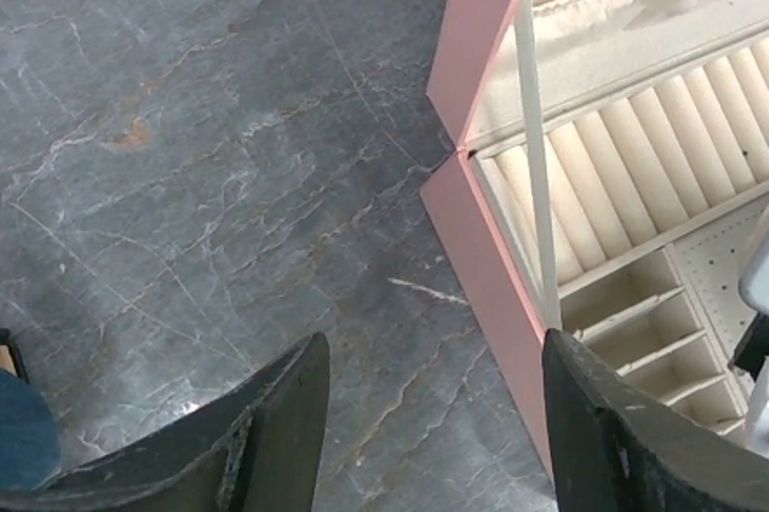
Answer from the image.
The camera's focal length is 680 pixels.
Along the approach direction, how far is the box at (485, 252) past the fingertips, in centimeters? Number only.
10.1
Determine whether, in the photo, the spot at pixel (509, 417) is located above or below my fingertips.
below
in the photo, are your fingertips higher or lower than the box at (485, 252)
lower
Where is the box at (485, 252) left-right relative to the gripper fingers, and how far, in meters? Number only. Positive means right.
+0.020
